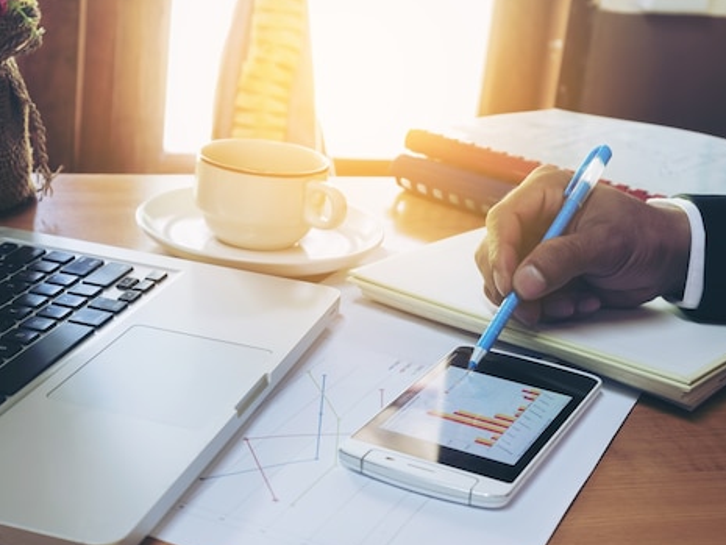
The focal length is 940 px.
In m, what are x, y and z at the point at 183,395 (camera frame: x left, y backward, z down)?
(0.11, -0.56, 0.07)

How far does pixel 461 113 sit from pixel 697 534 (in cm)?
140

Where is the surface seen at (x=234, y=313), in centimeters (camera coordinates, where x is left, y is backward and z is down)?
(9, -69, 3)

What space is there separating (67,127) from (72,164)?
0.21 feet

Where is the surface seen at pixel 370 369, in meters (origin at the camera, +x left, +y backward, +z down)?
(-0.01, -0.66, 0.07)

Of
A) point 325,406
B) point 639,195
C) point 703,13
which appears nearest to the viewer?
point 325,406

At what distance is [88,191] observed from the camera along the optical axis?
3.40 ft

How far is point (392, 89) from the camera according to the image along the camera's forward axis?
178 centimetres

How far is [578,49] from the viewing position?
1722 mm

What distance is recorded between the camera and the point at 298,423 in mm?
582

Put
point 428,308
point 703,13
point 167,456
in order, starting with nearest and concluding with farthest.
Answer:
point 167,456
point 428,308
point 703,13

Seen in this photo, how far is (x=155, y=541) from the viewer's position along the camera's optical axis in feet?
1.53

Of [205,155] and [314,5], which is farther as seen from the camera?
[314,5]

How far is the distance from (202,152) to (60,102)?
0.68m

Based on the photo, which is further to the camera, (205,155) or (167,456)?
(205,155)

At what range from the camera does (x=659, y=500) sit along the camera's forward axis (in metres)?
0.55

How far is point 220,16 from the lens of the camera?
5.18 ft

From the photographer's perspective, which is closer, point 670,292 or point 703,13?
point 670,292

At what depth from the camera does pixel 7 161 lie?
3.00 feet

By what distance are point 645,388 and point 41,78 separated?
1.09 m

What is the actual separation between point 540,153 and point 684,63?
0.74 meters

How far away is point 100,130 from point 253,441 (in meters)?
1.06

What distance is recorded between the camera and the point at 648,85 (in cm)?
169
